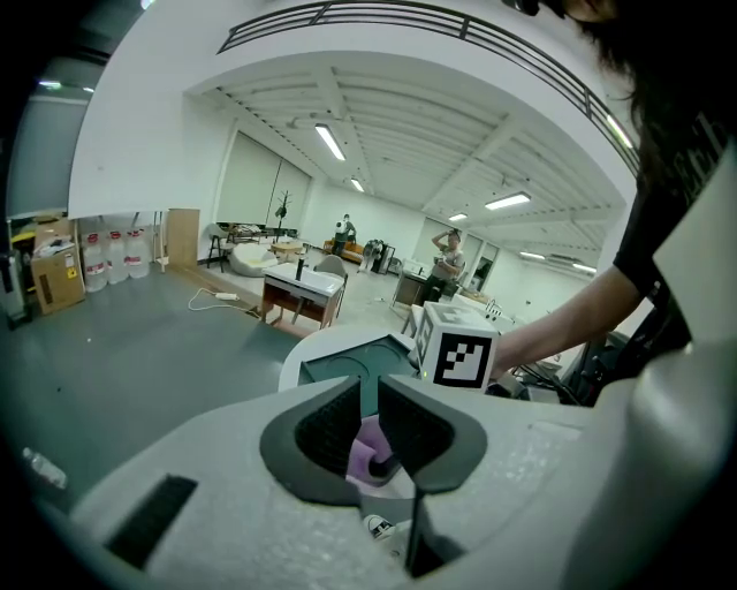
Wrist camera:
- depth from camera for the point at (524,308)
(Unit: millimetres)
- 4446 millimetres from the camera.
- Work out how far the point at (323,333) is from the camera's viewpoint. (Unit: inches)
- The depth is 18.4 inches.
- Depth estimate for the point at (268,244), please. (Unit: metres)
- I'd say 3.539 metres.
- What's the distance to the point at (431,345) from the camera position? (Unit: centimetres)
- Looks like 14.8 centimetres.
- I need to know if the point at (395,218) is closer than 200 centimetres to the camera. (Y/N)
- N.
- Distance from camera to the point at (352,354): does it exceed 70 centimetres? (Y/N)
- N.
